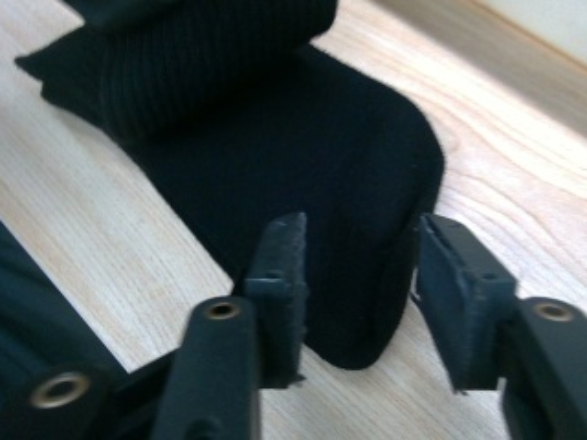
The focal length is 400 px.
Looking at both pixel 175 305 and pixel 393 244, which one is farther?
pixel 175 305

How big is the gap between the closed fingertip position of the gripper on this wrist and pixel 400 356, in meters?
0.040

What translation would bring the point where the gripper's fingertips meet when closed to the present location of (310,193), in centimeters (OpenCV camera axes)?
(-1.3, -1.5, 1.6)

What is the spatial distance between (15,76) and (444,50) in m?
0.184

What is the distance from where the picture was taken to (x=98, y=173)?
0.530 ft

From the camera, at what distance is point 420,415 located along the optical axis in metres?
0.115

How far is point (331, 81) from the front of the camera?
0.152 metres

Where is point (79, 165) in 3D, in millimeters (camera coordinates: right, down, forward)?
(-84, -21, 164)

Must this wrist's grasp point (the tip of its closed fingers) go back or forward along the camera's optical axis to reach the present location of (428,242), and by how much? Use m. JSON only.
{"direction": "back", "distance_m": 0.025}

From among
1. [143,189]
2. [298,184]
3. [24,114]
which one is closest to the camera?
[298,184]

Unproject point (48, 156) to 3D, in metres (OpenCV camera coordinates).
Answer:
(-0.098, -0.025, 0.168)

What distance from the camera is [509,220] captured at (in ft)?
0.421

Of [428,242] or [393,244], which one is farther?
[393,244]

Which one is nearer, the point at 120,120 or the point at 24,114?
the point at 120,120

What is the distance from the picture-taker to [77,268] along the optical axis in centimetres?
15.0

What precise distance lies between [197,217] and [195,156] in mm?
24

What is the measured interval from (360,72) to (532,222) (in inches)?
3.30

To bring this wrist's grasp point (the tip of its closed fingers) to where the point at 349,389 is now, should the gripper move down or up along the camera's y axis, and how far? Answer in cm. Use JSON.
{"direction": "down", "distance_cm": 4.6}

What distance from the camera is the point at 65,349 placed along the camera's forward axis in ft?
0.682

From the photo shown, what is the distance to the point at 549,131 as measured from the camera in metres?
0.135

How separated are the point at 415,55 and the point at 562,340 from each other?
0.420 ft

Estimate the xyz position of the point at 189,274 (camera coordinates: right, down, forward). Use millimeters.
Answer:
(-35, 19, 142)

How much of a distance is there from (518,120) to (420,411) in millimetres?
106

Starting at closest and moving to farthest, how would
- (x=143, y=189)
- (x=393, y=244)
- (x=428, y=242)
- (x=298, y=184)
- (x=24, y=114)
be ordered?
(x=428, y=242)
(x=393, y=244)
(x=298, y=184)
(x=143, y=189)
(x=24, y=114)

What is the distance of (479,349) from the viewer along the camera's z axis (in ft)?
0.227

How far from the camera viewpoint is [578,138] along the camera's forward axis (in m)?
0.132
